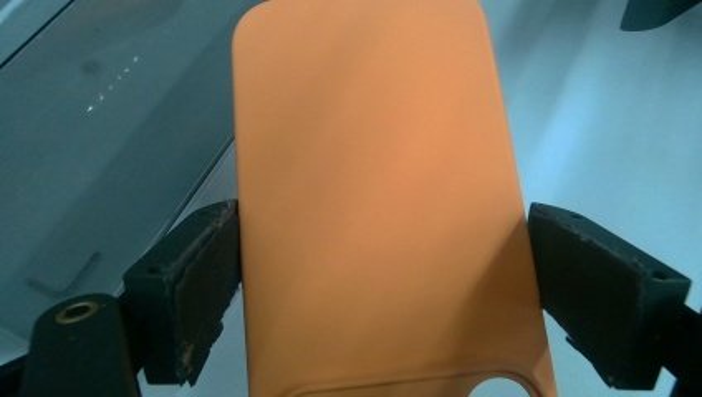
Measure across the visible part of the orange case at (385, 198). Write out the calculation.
Physical size ~ 6.6 cm
Edge pixels: (241, 206), (519, 192)
Size in pixels = sqrt((519 - 241)**2 + (206 - 192)**2) = 278 px
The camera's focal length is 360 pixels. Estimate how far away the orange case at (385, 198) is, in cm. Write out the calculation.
Depth = focal length * physical size / size in pixels = 360 * 6.6 / 278 = 8.5 cm
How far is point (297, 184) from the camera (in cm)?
8.6
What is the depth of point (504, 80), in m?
0.200
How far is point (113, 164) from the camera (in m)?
0.165
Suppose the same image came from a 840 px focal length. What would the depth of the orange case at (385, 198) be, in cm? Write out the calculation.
Depth = focal length * physical size / size in pixels = 840 * 6.6 / 278 = 19.9 cm
